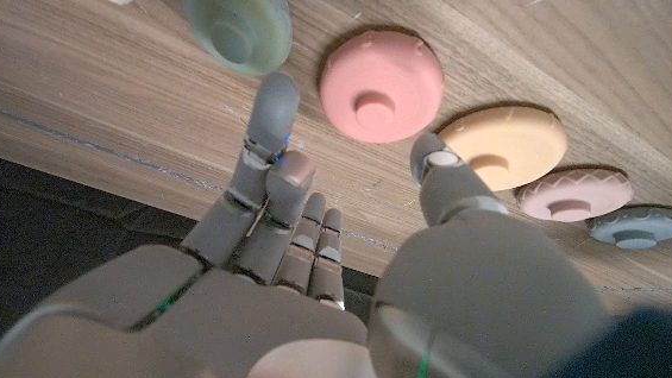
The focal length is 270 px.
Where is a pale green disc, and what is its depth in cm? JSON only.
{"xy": [239, 31], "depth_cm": 15.0}
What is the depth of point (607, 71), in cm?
15.2
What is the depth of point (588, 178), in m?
0.215
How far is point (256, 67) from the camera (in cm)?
17.3
